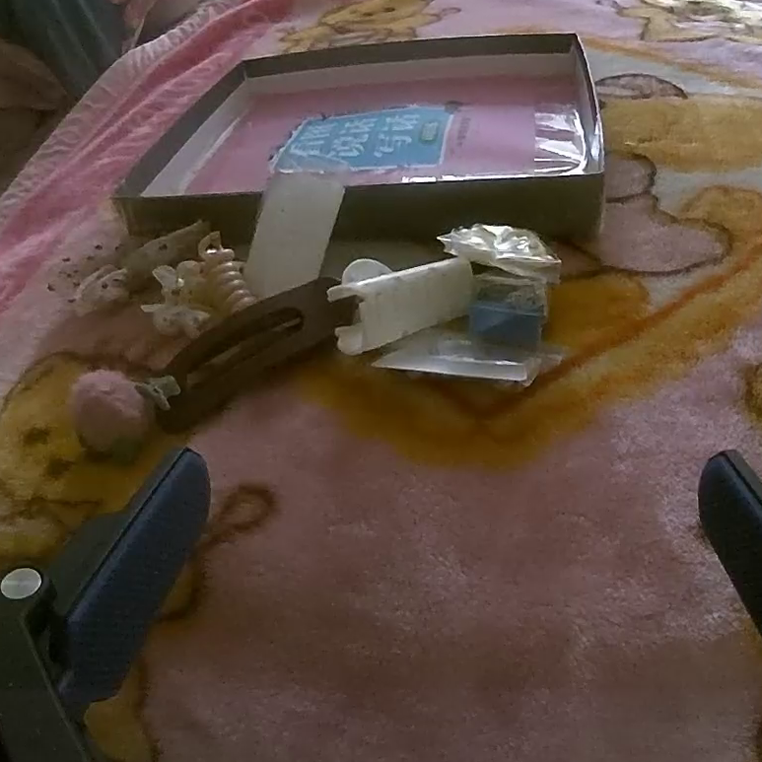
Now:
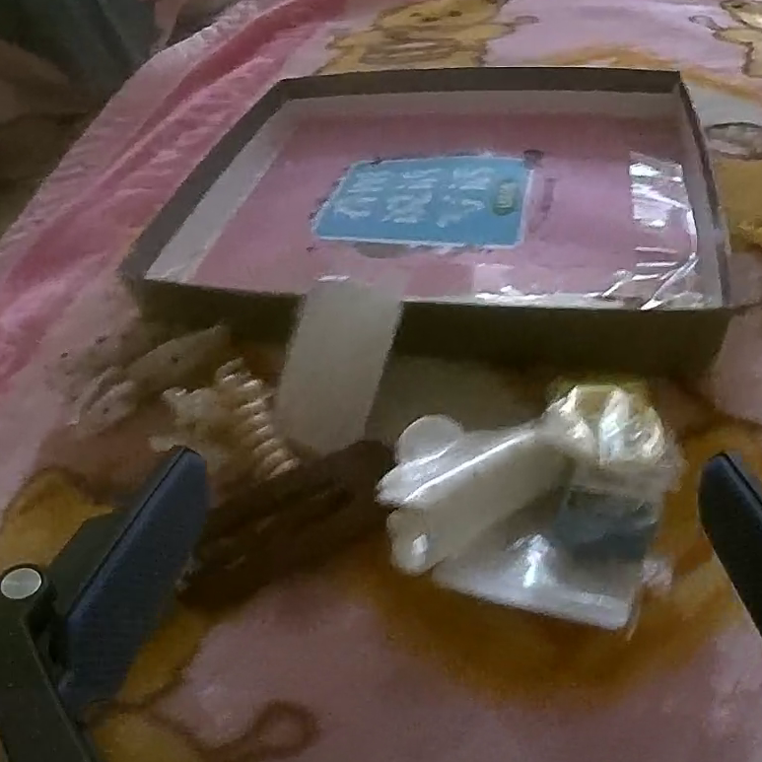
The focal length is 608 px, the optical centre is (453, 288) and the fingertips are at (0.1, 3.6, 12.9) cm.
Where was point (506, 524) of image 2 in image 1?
[429, 332]
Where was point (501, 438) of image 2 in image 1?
[422, 266]
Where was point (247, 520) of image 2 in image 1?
[220, 349]
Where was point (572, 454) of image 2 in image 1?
[474, 257]
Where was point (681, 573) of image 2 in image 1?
[576, 363]
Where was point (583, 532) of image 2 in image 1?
[487, 320]
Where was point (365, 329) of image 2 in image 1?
[315, 207]
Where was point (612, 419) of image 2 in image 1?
[505, 238]
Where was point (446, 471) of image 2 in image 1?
[376, 278]
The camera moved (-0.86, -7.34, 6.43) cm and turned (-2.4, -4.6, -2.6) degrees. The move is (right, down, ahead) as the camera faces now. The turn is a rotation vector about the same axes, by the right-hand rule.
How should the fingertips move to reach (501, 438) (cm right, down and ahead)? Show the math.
In image 1: (422, 266)
Lens distortion: small
Corrected for the turn = (422, 266) rotated by (2.4, 4.6, 2.6) degrees = (472, 240)
Parallax in y = 240 − 438 = -198 px
Pixels from centre = 240 − 288 = -48 px
Depth = (focal length × move down − pixels from centre × move ahead) ÷ parallax = (608 × (-7.34) − (-48) × 6.43) ÷ (-198) = (-4462.72 − (-308.64)) ÷ (-198) = -4154.08 ÷ (-198) = 21.0 cm
Right of the camera = (x − centre x) × depth ÷ focal length = (501 − 453) × 21.0 ÷ 608 = 1.7 cm
Down from the camera = (y − centre y) × depth ÷ focal length = (438 − 288) × 21.0 ÷ 608 = 5.2 cm
Offset = (right, down, depth) − fingertips = (1.7, 5.2, 21.0) − (0.1, 3.6, 12.9) = (1.6, 1.6, 8.1) cm
Between the fingers? no
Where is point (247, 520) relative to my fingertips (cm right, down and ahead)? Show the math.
In image 1: (220, 349)
Lens distortion: too large to triangulate
Estimated depth ≈ 19.6 cm
Right of the camera ≈ -7.3 cm
Down from the camera ≈ 8.3 cm
Offset = (right, down, depth) − fingertips = (-7.3, 8.3, 19.6) − (0.1, 3.6, 12.9) = (-7.4, 4.7, 6.7) cm
Between the fingers? no
